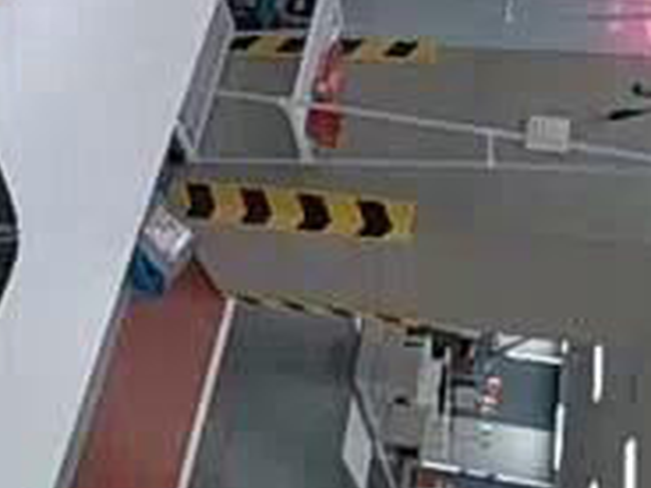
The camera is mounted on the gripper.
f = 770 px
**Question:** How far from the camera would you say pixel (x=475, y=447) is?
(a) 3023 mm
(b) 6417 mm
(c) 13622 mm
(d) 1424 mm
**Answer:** (c) 13622 mm

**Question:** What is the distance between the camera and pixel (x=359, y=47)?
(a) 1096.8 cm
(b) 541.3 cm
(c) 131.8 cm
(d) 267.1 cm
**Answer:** (d) 267.1 cm

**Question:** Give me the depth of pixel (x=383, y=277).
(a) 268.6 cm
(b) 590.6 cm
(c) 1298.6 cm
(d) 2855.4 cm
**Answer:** (a) 268.6 cm

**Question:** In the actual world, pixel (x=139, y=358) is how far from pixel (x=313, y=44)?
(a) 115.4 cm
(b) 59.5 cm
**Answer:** (a) 115.4 cm

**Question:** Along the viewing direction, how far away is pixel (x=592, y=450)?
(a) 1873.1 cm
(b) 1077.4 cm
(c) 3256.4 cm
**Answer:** (b) 1077.4 cm

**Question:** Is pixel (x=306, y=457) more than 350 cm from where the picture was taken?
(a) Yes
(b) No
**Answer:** (a) Yes

